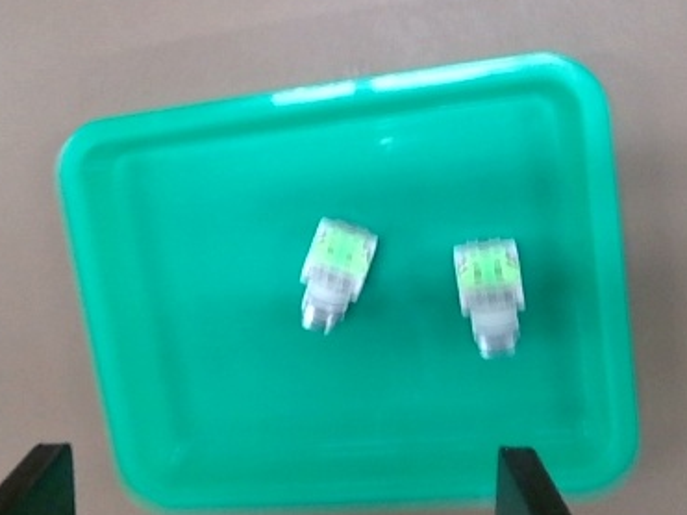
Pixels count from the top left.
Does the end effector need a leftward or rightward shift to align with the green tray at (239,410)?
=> Left, that's it.
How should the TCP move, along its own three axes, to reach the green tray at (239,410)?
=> Move 0.055 m left, 0.117 m down and 0.319 m forward.
